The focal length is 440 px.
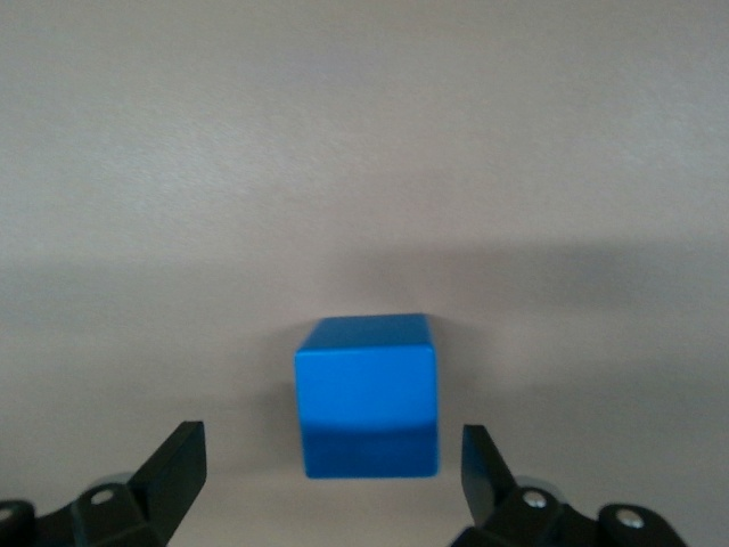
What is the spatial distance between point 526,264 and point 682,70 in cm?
9.7

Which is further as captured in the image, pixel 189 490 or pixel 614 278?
pixel 614 278

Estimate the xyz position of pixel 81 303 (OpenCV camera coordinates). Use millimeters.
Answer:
(-134, 13, 205)

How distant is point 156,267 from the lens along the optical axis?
0.657 ft

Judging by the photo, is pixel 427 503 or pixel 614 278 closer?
pixel 614 278

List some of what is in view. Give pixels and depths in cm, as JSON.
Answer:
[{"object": "blue block", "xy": [367, 392], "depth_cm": 15.1}]

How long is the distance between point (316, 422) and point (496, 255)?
0.101 meters

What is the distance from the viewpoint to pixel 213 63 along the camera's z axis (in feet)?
0.610

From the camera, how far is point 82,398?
0.212 metres

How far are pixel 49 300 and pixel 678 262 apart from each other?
28.3cm

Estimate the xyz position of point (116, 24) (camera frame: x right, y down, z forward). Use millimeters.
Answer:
(-107, -107, 186)

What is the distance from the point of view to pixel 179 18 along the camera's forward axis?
18.4 centimetres

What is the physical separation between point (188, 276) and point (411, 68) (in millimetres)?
133

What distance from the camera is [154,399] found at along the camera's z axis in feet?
0.688

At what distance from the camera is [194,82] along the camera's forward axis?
0.188 metres

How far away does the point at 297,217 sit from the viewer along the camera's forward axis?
0.192 m

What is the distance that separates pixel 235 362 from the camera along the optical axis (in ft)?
0.670

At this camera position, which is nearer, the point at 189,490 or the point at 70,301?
the point at 189,490
